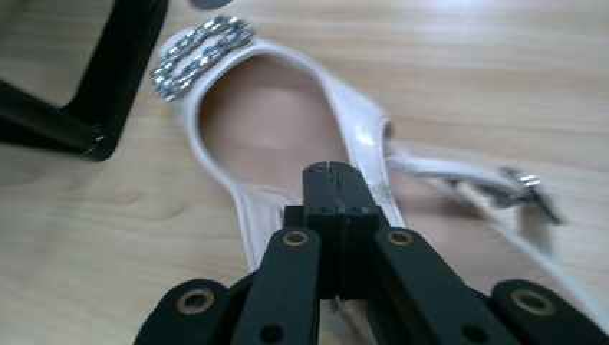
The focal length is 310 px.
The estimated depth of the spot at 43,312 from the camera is 18 centimetres.
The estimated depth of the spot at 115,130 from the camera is 20 centimetres.
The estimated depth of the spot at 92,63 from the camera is 22 centimetres.
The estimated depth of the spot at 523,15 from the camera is 17 centimetres.
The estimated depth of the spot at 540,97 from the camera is 15 centimetres.
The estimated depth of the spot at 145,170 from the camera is 19 centimetres.
